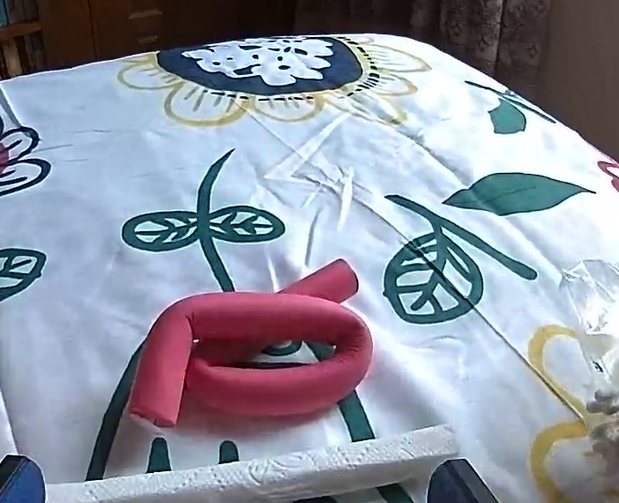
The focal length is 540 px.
Q1. i need the depth for the bent pink foam tube seen at (264, 355)
Tell me briefly.
A1. Approximately 0.18 m.

Q2. what depth is the white paper roll seen at (250, 484) at
Tell me briefly.
A2. Looks like 0.14 m.

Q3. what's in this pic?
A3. A pinkish-red foam tube bent into a loop lies on a white cloth with a bold flower and leaf print, with a white strip of textured paper in front of it.

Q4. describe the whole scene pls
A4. A surface is covered by a white cloth printed with green leaves and yellow-outlined flowers, and a looped pinkish-red foam tube rests on it. A length of white textured paper lies along the near edge between two dark blue gripper tips, and some clear crinkled plastic is at the right. The background is dim, with brown furniture at the left and patterned fabric at the right.

